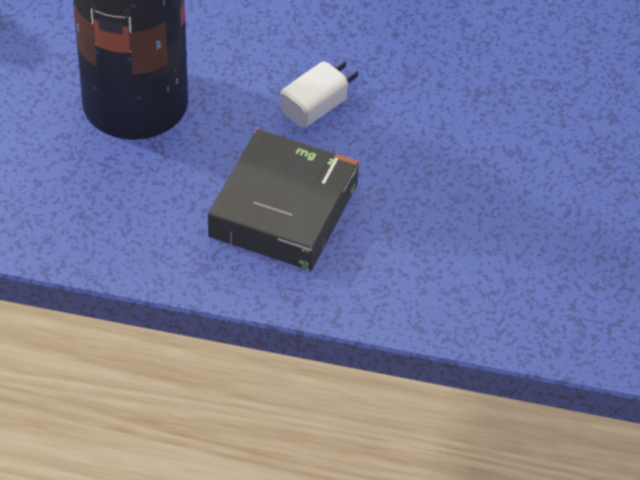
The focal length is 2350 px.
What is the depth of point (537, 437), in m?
2.42
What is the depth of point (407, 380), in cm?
246.2
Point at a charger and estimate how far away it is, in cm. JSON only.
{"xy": [315, 93], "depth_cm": 165.6}
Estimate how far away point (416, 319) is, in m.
1.56
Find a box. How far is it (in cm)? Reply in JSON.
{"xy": [283, 199], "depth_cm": 159.2}
